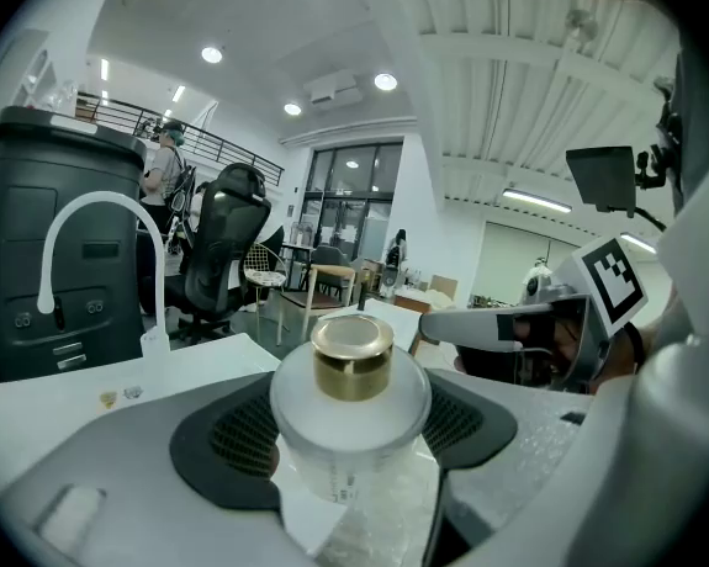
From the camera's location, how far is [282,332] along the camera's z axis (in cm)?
157.9

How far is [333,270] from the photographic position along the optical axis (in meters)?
1.101

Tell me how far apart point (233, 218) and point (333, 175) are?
571.8cm

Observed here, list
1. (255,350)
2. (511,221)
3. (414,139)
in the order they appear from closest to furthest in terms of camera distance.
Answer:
(255,350)
(511,221)
(414,139)

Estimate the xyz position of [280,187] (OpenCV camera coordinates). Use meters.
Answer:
(-2.691, -3.502, 6.090)

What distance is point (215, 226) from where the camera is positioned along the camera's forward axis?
710 mm

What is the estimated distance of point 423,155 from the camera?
4.158 meters

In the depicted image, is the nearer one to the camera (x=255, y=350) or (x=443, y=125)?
(x=255, y=350)

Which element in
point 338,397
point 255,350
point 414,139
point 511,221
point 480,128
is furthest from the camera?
point 414,139

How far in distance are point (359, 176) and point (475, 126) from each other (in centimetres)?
411.9

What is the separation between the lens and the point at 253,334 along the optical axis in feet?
4.593

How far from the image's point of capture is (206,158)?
3.610 m

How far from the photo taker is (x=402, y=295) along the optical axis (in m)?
1.985

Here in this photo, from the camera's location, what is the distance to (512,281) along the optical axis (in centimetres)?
366.0

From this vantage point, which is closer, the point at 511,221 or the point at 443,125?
the point at 443,125

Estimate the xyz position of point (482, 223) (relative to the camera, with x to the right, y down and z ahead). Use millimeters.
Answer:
(3033, -1411, 3806)

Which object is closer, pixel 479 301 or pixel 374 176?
pixel 479 301

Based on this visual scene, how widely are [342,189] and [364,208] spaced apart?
1.051m

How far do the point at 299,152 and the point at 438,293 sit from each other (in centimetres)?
653.9

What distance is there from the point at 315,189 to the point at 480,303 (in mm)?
5997

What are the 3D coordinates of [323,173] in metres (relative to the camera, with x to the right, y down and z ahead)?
(-1.028, -3.731, 5.694)

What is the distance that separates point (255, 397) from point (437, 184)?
3.823 metres

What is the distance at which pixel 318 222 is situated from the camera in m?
5.877
